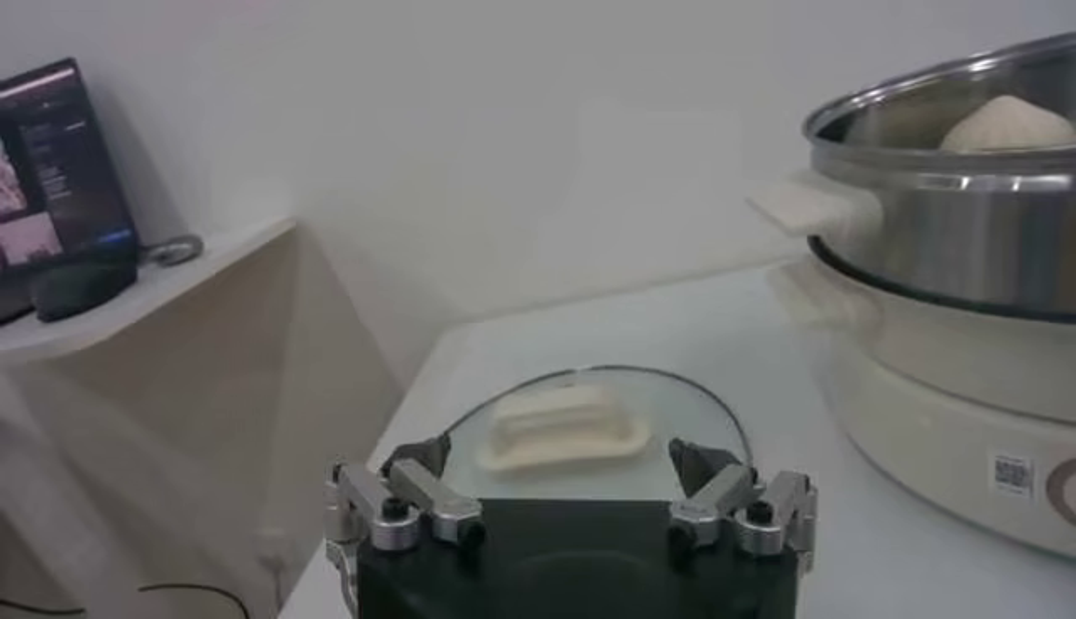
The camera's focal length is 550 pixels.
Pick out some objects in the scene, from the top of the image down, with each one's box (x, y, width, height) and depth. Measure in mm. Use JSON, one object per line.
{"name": "stainless steel steamer pot", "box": [753, 34, 323, 289], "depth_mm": 233}
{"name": "white electric cooker", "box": [750, 34, 326, 523], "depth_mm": 248}
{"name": "white steamed bun", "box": [940, 96, 136, 55], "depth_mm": 358}
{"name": "glass pot lid", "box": [442, 365, 311, 136], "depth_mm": 494}

